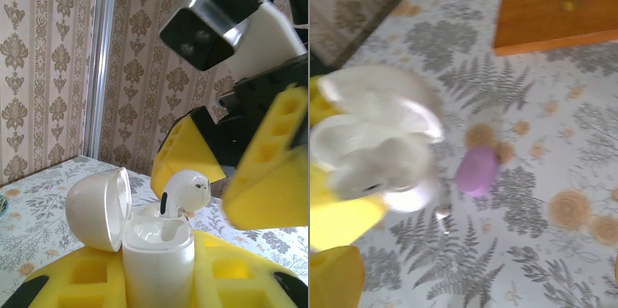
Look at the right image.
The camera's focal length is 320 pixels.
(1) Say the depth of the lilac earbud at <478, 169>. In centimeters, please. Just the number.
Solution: 36.3
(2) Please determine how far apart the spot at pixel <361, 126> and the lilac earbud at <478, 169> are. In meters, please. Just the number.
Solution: 0.256
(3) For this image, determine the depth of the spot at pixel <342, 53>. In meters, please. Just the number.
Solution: 0.688
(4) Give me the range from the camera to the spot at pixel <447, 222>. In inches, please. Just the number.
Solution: 15.0
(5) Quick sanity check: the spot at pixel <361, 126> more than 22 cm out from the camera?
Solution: no
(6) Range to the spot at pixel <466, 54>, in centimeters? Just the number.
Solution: 48.4
